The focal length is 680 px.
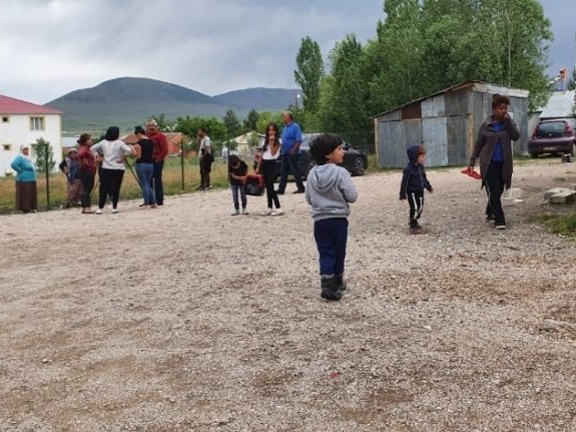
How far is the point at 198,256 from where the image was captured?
8.61 metres

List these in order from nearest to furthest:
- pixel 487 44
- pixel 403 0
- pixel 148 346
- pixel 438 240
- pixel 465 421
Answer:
pixel 465 421 → pixel 148 346 → pixel 438 240 → pixel 487 44 → pixel 403 0

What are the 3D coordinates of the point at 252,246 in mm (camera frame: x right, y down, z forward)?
(-470, 403, 9099)

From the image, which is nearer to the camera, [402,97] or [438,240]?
[438,240]

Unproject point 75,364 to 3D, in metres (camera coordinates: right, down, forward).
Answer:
(-1.49, 1.04, 4.74)

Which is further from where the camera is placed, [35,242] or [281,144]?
[281,144]

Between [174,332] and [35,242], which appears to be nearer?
[174,332]

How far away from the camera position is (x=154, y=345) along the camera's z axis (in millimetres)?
5091

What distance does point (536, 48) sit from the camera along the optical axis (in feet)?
146

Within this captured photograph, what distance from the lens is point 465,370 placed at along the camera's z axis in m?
4.27

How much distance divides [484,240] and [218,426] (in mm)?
5770

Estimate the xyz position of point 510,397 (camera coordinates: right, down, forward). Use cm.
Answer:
(126, 102, 384)

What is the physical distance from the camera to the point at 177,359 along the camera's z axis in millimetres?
4757

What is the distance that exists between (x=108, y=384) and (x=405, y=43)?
1788 inches

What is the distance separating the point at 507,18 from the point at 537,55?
3.29 m

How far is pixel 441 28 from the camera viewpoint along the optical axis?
43879 mm

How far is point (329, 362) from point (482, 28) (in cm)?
4329

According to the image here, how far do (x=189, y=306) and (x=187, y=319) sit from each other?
17.7 inches

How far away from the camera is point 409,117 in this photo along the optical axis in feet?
99.3

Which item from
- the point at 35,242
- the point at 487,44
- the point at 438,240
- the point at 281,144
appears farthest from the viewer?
the point at 487,44

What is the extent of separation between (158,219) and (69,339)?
294 inches

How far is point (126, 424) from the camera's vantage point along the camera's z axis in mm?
3744

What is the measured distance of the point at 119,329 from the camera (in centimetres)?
555
